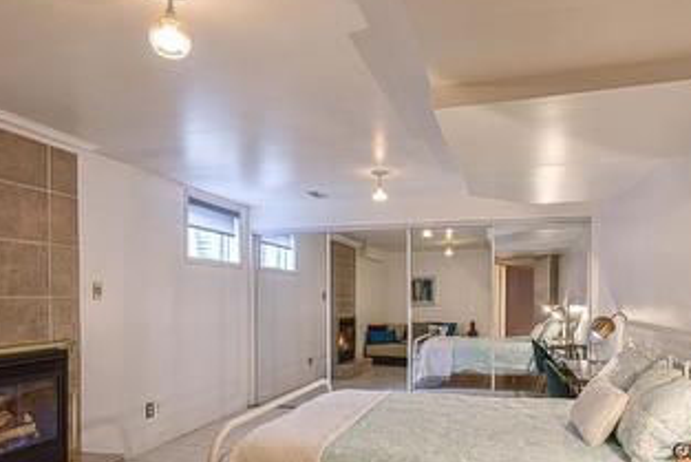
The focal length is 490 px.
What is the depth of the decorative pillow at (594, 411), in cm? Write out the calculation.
Endpoints: (615, 385), (581, 439)
True size ≈ 29.5 cm
Apparent size = sqrt((615 - 581)^2 + (439 - 385)^2) = 64 px
Depth = focal length * true size / apparent size = 490 * 29.5 / 64 = 225.9 cm
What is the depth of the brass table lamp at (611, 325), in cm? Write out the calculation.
Endpoints: (590, 328), (628, 319)
True size ≈ 29.2 cm
Apparent size = sqrt((628 - 590)^2 + (328 - 319)^2) = 39 px
Depth = focal length * true size / apparent size = 490 * 29.2 / 39 = 366.9 cm
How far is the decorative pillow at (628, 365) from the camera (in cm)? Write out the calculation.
Endpoints: (611, 384), (649, 347)
True size ≈ 28.7 cm
Apparent size = sqrt((649 - 611)^2 + (384 - 347)^2) = 53 px
Depth = focal length * true size / apparent size = 490 * 28.7 / 53 = 265.3 cm
